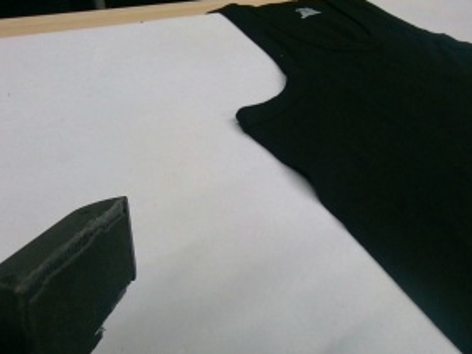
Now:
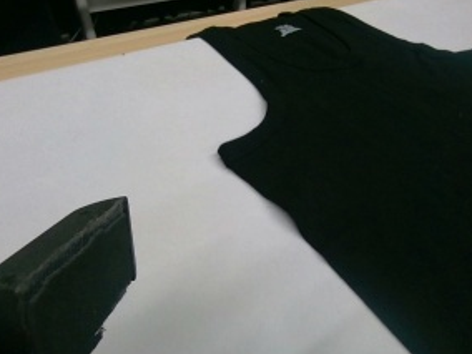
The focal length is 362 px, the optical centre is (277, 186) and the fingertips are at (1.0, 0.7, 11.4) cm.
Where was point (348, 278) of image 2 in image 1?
[370, 247]
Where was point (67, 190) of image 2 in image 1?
[80, 140]
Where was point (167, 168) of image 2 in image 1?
[182, 128]
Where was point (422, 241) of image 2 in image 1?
[444, 215]
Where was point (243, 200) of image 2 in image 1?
[260, 164]
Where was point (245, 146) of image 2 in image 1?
[263, 113]
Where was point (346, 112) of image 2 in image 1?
[366, 90]
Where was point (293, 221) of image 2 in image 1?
[312, 187]
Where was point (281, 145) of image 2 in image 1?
[300, 115]
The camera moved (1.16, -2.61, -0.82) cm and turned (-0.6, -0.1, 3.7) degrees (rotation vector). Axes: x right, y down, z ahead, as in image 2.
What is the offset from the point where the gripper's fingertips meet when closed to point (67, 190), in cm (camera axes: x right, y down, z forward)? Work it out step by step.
In image 1: (80, 140)
Lens distortion: small
Corrected for the turn = (80, 140) rotated by (0.6, 0.1, -3.7) degrees = (78, 149)
Disparity in y = 149 - 190 = -41 px
Pixels from centre = 149 - 186 = -37 px
Depth = (focal length * move down - pixels from centre * move ahead) / disparity = (362 * (-2.61) - (-37) * (-0.82)) / (-41) = (-944.82 - 30.34) / (-41) = -975.16 / (-41) = 23.8 cm
Right of the camera = (x - centre x) * depth / focal length = (67 - 277) * 23.8 / 362 = -13.8 cm
Down from the camera = (y - centre y) * depth / focal length = (190 - 186) * 23.8 / 362 = 0.3 cm
Offset = (right, down, depth) - fingertips = (-13.8, 0.3, 23.8) - (1.0, 0.7, 11.4) = (-14.8, -0.4, 12.4) cm
Between the fingers? no
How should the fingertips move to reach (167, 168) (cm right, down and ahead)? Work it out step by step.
In image 1: (182, 128)
Lens distortion: small
Corrected for the turn = (182, 128) rotated by (0.6, 0.1, -3.7) degrees = (179, 130)
Disparity in y = 130 - 168 = -38 px
Pixels from centre = 130 - 186 = -56 px
Depth = (focal length * move down - pixels from centre * move ahead) / disparity = (362 * (-2.61) - (-56) * (-0.82)) / (-38) = (-944.82 - 45.92) / (-38) = -990.74 / (-38) = 26.1 cm
Right of the camera = (x - centre x) * depth / focal length = (167 - 277) * 26.1 / 362 = -7.9 cm
Down from the camera = (y - centre y) * depth / focal length = (168 - 186) * 26.1 / 362 = -1.3 cm
Offset = (right, down, depth) - fingertips = (-7.9, -1.3, 26.1) - (1.0, 0.7, 11.4) = (-8.9, -2.0, 14.7) cm
Between the fingers? no
